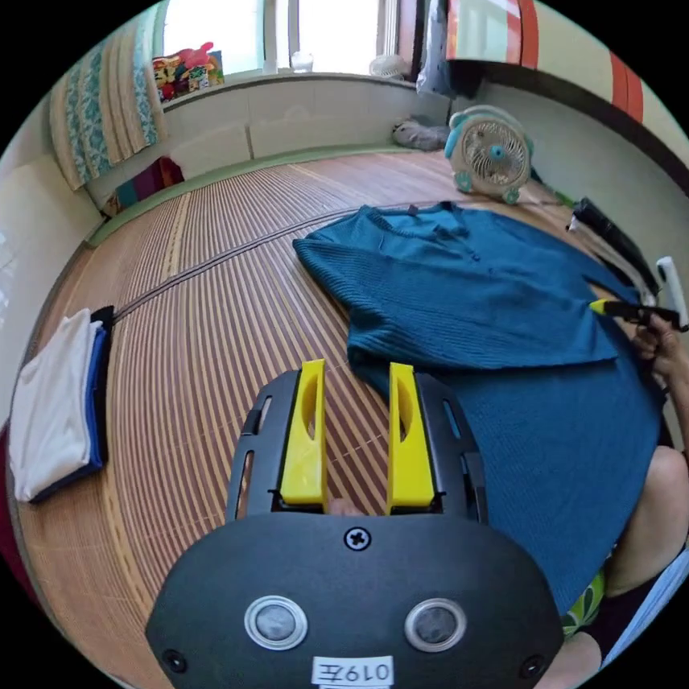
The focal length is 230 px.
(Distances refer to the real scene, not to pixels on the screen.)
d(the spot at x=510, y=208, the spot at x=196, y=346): 917 millimetres
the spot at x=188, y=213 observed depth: 530 millimetres
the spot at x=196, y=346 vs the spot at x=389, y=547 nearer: The spot at x=389, y=547
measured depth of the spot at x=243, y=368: 228 millimetres
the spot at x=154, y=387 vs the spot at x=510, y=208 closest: The spot at x=154, y=387
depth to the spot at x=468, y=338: 243 millimetres
